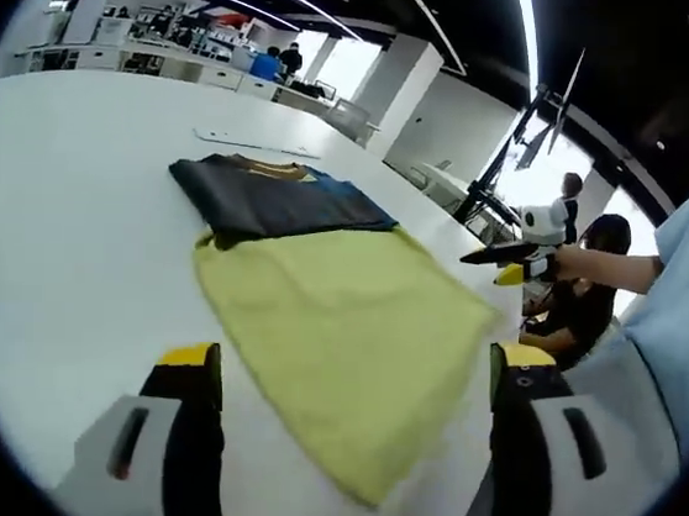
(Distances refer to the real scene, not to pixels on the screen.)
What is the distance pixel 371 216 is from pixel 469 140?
4.745m

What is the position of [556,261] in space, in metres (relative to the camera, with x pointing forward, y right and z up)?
(0.328, 0.351, -0.014)

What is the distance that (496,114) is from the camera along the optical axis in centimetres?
361.7

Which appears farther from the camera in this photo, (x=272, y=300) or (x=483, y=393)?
(x=483, y=393)

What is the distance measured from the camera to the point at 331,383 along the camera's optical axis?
0.536 ft

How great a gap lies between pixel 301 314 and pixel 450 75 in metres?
5.577

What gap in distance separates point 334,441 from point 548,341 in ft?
3.176

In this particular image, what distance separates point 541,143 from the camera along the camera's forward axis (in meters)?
1.161

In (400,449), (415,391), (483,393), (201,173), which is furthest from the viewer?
(201,173)

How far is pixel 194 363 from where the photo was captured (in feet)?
0.277

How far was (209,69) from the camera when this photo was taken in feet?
4.835

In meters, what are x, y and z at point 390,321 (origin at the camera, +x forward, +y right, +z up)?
(0.244, 0.044, -0.062)

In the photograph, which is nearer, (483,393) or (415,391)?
(415,391)

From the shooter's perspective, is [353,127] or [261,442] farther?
[353,127]

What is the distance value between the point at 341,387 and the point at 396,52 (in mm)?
4794

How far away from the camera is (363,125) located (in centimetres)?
266.2

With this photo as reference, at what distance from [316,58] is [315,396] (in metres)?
6.711

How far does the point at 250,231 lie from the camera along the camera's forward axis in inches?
9.07

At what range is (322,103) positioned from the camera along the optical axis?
251.0 centimetres

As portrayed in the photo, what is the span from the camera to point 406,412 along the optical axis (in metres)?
0.169

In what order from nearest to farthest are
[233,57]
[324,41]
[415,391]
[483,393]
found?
[415,391]
[483,393]
[233,57]
[324,41]

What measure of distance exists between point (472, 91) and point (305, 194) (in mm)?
5138

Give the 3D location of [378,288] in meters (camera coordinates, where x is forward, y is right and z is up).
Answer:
(0.277, 0.036, -0.033)
